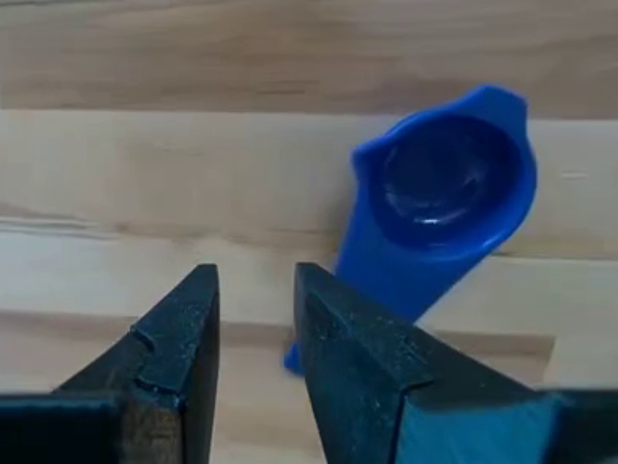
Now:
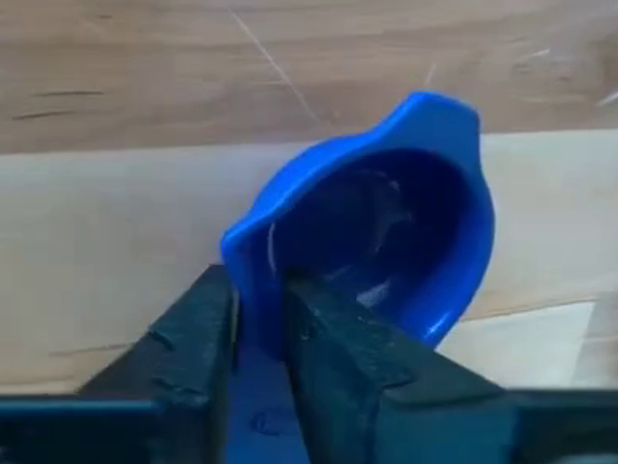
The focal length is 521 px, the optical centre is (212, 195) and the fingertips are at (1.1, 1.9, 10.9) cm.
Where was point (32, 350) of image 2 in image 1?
[251, 224]
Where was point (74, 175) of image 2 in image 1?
[286, 127]
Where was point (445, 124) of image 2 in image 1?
[500, 107]
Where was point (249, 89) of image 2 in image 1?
[398, 82]
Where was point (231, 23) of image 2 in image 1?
[386, 44]
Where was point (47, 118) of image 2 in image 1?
[273, 94]
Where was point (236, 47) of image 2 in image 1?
[392, 58]
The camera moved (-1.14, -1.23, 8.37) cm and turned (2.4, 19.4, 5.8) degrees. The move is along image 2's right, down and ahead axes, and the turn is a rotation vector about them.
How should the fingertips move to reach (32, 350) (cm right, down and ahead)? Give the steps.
Same point in image 1: (251, 224)
Lens distortion: small
Without the rotation = (251, 224) rotated by (-2.4, -19.4, -5.8) degrees = (75, 252)
Parallax in y = 252 − 350 = -98 px
Pixels from centre = 252 − 195 = 57 px
Depth = (focal length × move down − pixels from centre × move ahead) / parallax = (521 × (-1.23) − 57 × 8.37) / (-98) = (-640.83 − 477.09) / (-98) = -1117.92 / (-98) = 11.4 cm
Right of the camera = (x − centre x) × depth / focal length = (32 − 212) × 11.4 / 521 = -3.9 cm
Down from the camera = (y − centre y) × depth / focal length = (350 − 195) × 11.4 / 521 = 3.4 cm
From the fingertips = (right, down, depth) − fingertips = (-3.9, 3.4, 11.4) − (1.1, 1.9, 10.9) = (-5.0, 1.5, 0.5) cm
Between the fingers? no
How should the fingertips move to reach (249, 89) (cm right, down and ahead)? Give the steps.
Same point in image 1: (398, 82)
Lens distortion: small
Without the rotation = (398, 82) rotated by (-2.4, -19.4, -5.8) degrees = (203, 102)
Parallax in x = 203 − 249 = -46 px
Pixels from centre = 203 − 212 = -9 px
Depth = (focal length × move right − pixels from centre × move ahead) / parallax = (521 × (-1.14) − (-9) × 8.37) / (-46) = (-593.94 − (-75.33)) / (-46) = -518.61 / (-46) = 11.3 cm
Right of the camera = (x − centre x) × depth / focal length = (249 − 212) × 11.3 / 521 = 0.8 cm
Down from the camera = (y − centre y) × depth / focal length = (89 − 195) × 11.3 / 521 = -2.3 cm
From the fingertips = (right, down, depth) − fingertips = (0.8, -2.3, 11.3) − (1.1, 1.9, 10.9) = (-0.3, -4.2, 0.4) cm
Between the fingers? no
